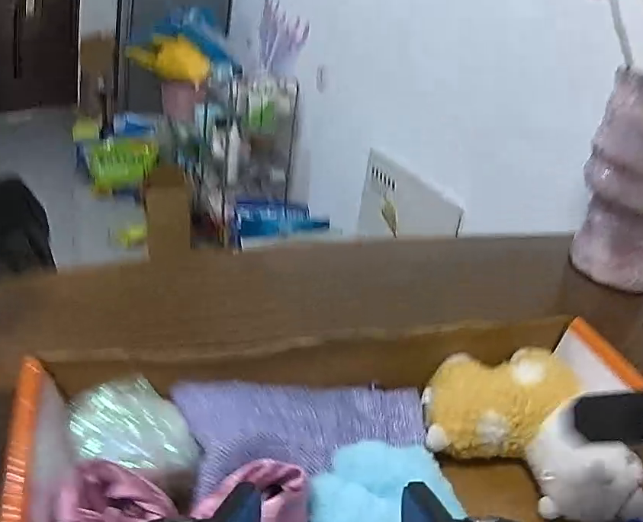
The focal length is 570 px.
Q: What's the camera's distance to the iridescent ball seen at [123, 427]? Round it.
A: ~0.24 m
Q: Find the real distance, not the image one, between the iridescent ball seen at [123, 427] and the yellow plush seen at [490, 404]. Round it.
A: ~0.19 m
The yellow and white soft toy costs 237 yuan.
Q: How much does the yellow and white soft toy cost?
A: 237 yuan
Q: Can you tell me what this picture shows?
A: An open cardboard box of soft toys and fabric items sits on a brown surface, with a cluttered rack and a white wall behind it.
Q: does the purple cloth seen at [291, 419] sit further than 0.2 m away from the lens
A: Yep
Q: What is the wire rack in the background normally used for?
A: Storing and holding items
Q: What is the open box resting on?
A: It is resting on a brown wooden-looking table.
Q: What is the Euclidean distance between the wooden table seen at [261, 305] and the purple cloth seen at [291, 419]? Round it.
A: ~0.19 m
